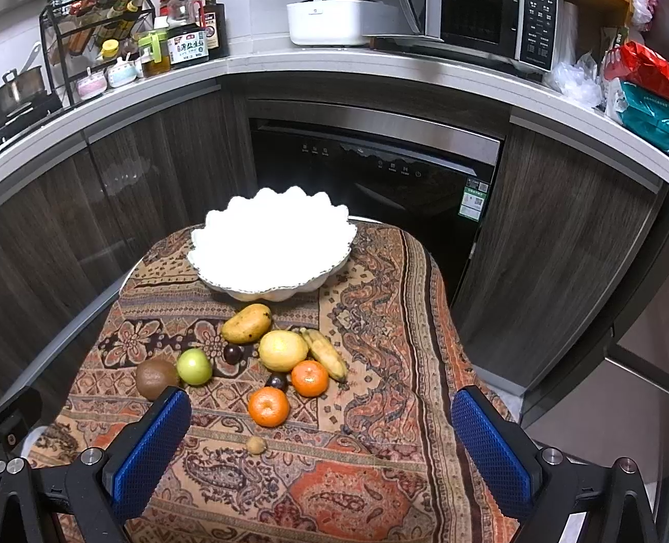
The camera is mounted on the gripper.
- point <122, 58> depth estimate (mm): 593
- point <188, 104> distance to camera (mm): 604
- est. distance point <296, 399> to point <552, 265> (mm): 554
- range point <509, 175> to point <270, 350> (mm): 499
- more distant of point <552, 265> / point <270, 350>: point <552, 265>
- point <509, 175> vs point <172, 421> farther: point <509, 175>
